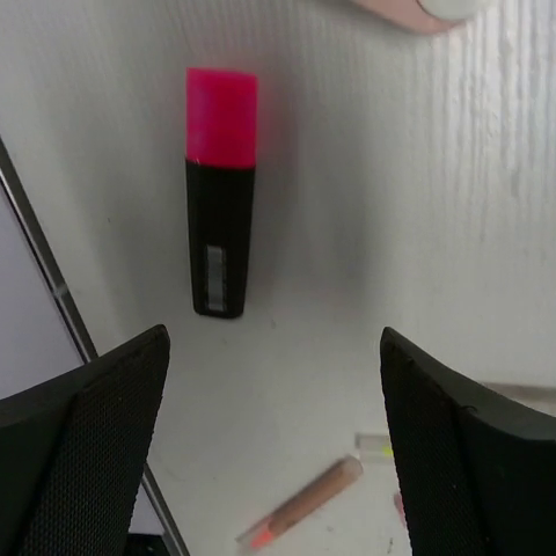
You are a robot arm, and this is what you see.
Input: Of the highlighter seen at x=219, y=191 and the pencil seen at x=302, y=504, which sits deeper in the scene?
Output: pencil
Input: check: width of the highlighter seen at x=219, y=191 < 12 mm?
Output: no
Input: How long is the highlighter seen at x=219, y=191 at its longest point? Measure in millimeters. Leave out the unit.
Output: 103
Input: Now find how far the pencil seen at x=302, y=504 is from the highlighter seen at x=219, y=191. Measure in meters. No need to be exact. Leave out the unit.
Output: 0.20
